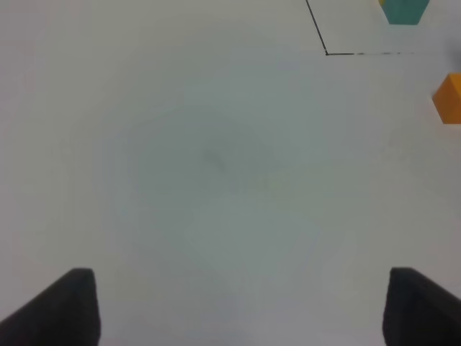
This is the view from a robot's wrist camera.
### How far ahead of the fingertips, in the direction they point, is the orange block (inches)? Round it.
15 in

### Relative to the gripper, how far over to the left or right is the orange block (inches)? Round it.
right by 9 in

